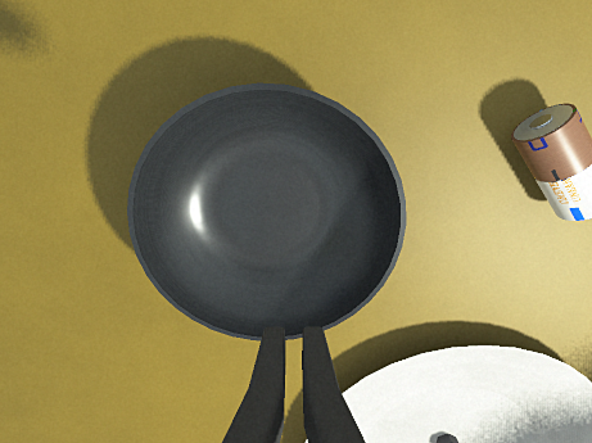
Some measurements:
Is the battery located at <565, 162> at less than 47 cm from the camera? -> yes
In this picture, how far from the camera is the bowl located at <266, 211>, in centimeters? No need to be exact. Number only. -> 25
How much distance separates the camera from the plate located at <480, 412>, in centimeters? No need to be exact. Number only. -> 32
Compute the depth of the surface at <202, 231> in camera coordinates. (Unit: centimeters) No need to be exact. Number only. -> 25
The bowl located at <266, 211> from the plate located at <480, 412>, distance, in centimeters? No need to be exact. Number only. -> 25
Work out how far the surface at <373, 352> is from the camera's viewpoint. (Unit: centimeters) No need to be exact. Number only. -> 30
